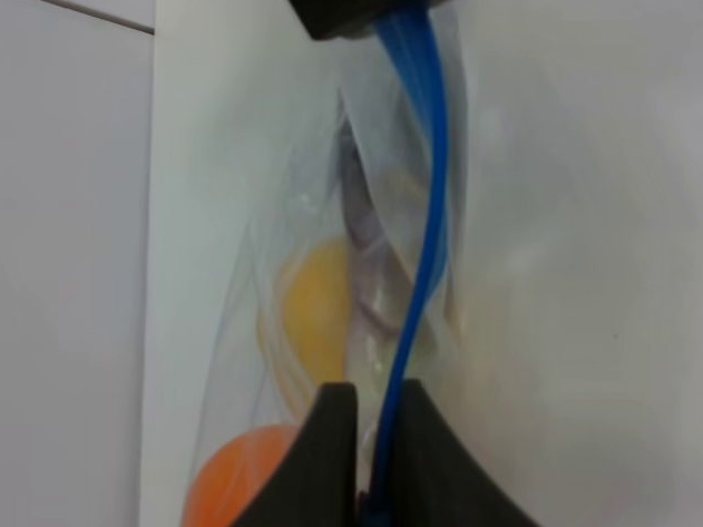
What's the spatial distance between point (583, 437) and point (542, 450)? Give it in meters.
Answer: 0.018 meters
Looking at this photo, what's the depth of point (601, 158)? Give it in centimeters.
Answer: 23.8 centimeters
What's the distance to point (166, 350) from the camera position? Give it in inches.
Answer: 18.7 inches
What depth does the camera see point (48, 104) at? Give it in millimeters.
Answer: 456 millimeters
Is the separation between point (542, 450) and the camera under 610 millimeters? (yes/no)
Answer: Yes
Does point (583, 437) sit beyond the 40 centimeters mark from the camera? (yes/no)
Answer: No
